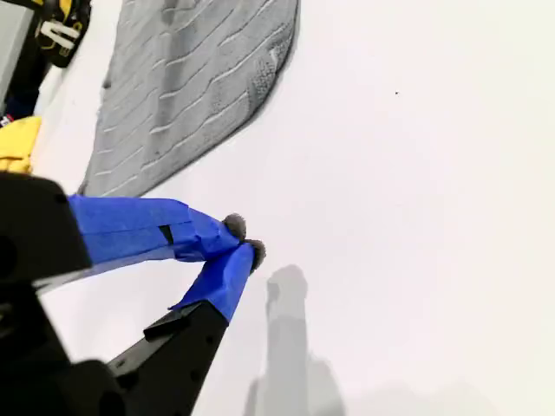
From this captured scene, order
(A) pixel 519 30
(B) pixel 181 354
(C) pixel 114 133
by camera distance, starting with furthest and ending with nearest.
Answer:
(C) pixel 114 133, (A) pixel 519 30, (B) pixel 181 354

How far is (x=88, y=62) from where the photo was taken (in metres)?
0.48

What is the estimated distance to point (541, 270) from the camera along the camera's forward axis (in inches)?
4.08

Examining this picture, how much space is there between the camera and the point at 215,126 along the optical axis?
0.23m

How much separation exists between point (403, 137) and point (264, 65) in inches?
4.02

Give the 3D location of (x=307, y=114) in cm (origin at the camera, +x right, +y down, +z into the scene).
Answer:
(1.3, -4.3, 18.0)

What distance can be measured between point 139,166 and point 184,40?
100 millimetres

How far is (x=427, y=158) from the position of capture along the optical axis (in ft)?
0.44

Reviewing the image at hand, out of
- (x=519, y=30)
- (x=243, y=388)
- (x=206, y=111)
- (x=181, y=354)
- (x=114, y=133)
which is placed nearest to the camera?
(x=181, y=354)

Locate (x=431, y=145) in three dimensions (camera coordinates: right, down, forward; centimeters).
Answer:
(5.1, -2.1, 13.3)

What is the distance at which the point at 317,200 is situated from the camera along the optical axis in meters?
0.16

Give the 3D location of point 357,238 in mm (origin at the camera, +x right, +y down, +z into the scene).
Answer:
(29, 12, 145)

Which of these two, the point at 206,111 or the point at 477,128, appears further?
the point at 206,111

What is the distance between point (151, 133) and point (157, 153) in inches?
1.01

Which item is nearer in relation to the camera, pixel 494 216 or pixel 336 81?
pixel 494 216

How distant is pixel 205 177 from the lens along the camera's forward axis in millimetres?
228

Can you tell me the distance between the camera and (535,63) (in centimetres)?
11.6

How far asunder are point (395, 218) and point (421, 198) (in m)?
0.01

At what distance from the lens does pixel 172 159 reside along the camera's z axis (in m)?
0.27

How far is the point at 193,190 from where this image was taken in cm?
23.4

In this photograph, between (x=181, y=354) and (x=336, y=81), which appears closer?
(x=181, y=354)

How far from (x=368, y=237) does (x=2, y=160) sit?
574 mm

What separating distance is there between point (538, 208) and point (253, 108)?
14.3 cm
